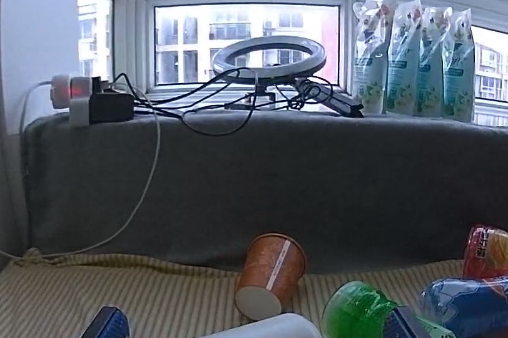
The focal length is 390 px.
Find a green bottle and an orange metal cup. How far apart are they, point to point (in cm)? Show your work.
Green bottle: at (355, 312), depth ≈ 32.5 cm
Orange metal cup: at (275, 259), depth ≈ 40.8 cm
Difference in the image plane ≈ 7.7 cm
Depth difference = 40.8 − 32.5 = 8.3 cm
Straight-line distance = √(difference in the image plane² + depth difference²) = √(7.7² + 8.3²) = 11.3 cm
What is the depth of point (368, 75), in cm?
64.8
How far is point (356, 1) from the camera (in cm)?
110.8
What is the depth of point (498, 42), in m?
1.163
